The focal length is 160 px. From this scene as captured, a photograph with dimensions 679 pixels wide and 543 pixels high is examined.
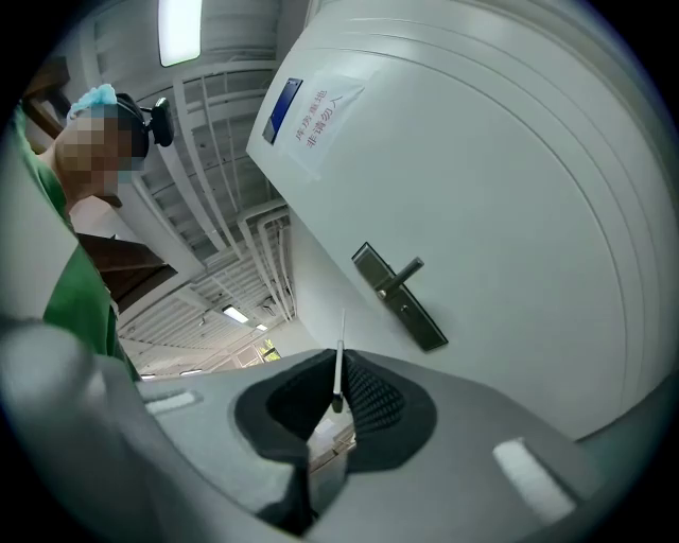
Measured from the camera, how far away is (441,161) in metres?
0.26

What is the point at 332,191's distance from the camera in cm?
43.3

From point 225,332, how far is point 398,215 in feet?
14.43

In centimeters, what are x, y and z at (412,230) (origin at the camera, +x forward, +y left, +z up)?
(33.6, -15.9, 9.0)

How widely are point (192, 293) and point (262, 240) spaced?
1.39 m

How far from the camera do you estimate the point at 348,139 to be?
1.165ft

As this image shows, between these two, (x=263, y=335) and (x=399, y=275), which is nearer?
(x=399, y=275)

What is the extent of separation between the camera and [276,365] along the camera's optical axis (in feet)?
0.25

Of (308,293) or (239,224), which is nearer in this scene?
(239,224)

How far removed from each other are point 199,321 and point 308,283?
2.21 m

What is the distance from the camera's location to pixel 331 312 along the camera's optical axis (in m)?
2.01

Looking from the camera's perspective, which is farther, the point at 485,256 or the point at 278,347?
the point at 278,347

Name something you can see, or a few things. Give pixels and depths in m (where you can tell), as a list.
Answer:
- lock plate [402, 299]: 0.384 m
- thin metal key [338, 368]

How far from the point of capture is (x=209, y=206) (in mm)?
1135

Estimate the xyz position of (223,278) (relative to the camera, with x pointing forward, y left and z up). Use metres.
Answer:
(1.958, 1.651, -0.104)

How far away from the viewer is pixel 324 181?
44.0cm

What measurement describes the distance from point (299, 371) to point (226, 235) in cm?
169.4

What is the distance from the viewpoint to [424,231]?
32.1 cm
